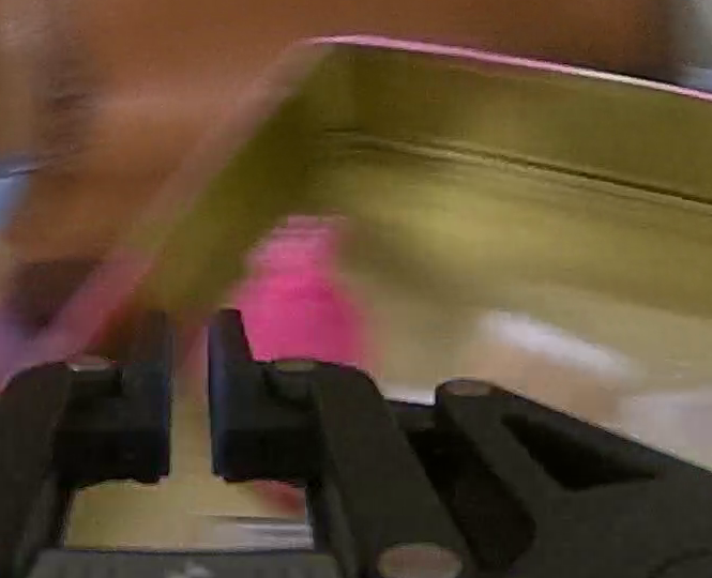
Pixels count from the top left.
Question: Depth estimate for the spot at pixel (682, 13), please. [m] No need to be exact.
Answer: approximately 0.47 metres

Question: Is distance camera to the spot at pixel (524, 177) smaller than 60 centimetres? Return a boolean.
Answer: true

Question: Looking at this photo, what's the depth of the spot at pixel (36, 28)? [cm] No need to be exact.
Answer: approximately 48 centimetres

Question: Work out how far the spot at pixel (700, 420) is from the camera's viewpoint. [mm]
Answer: approximately 293 millimetres

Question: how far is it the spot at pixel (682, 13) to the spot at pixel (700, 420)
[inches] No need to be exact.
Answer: approximately 12 inches

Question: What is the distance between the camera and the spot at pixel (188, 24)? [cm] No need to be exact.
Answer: approximately 44 centimetres

